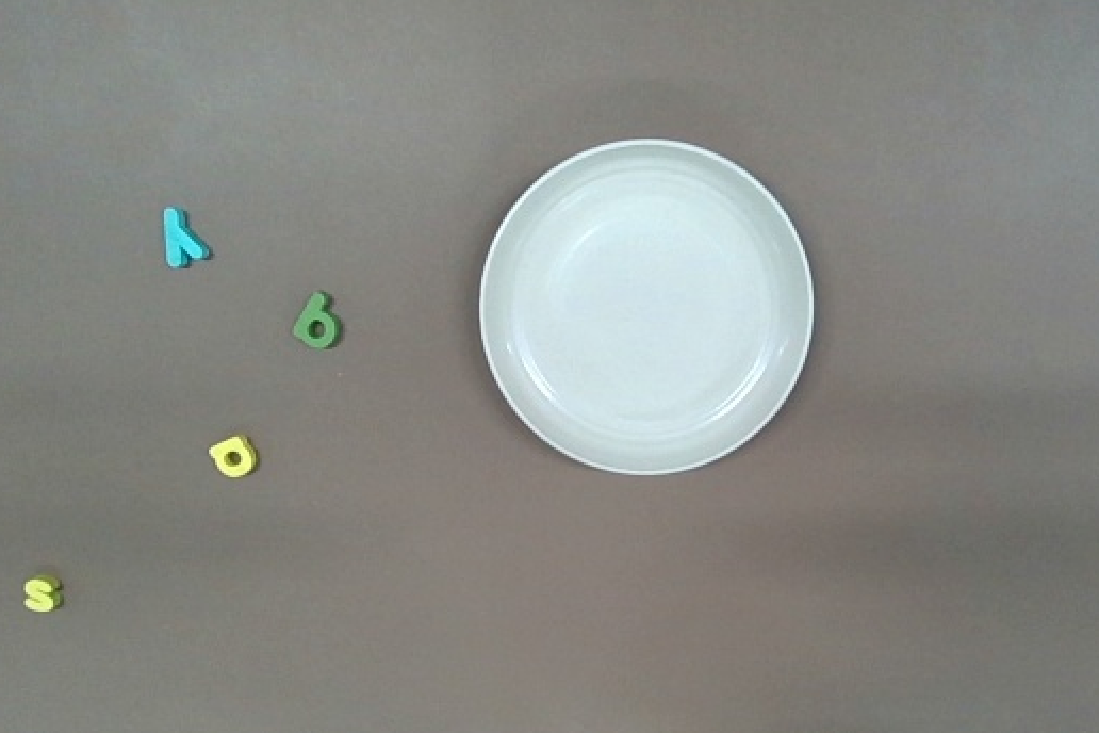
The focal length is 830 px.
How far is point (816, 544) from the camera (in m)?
0.556
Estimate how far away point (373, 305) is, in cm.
51.4
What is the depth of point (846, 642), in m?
0.578
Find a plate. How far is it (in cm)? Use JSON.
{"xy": [648, 278], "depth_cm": 50.3}
